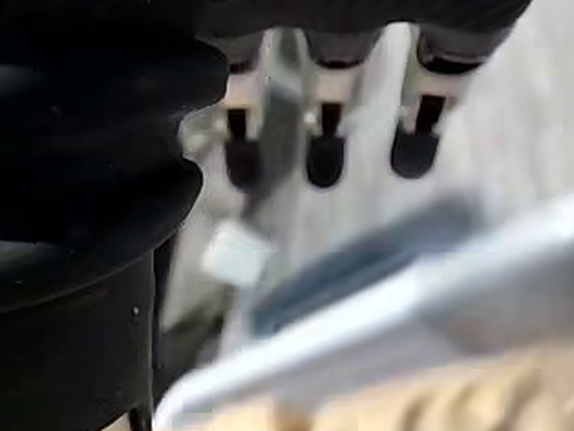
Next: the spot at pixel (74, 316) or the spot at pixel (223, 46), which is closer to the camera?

The spot at pixel (74, 316)

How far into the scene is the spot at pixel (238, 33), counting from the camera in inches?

Approximately 4 inches

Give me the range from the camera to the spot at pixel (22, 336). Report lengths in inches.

Approximately 3 inches

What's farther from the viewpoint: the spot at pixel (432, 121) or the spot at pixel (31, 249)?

The spot at pixel (432, 121)

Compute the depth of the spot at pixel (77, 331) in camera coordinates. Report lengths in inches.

Approximately 3 inches

